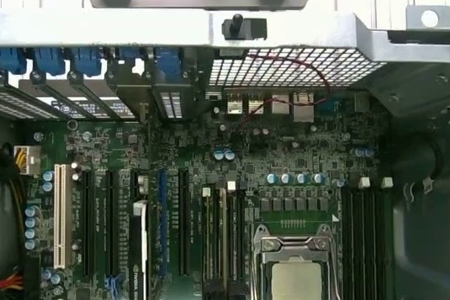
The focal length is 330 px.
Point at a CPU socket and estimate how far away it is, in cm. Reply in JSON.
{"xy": [298, 283], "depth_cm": 28.4}
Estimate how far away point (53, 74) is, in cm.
17.7
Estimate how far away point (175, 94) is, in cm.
20.1
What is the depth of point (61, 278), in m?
0.280
